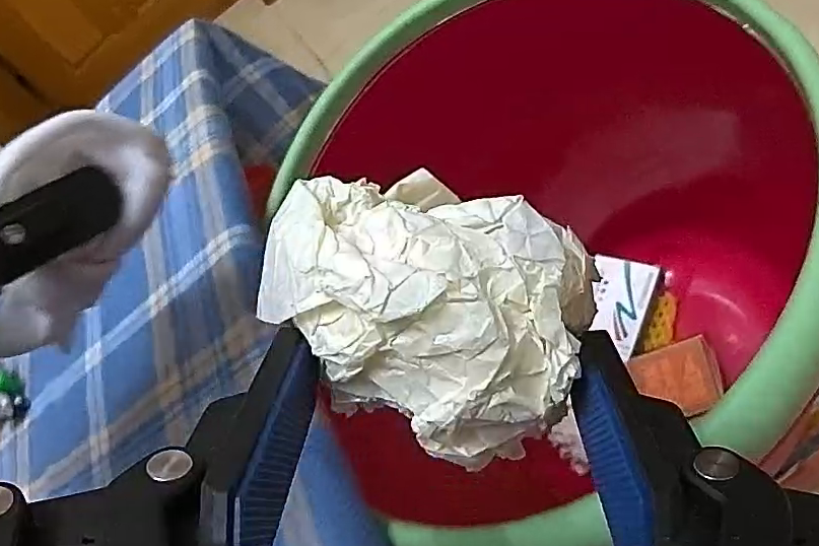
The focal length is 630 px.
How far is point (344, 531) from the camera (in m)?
0.145
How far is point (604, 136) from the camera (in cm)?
33.0
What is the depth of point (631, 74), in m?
0.284
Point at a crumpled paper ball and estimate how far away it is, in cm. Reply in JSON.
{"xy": [441, 300], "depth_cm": 10.4}
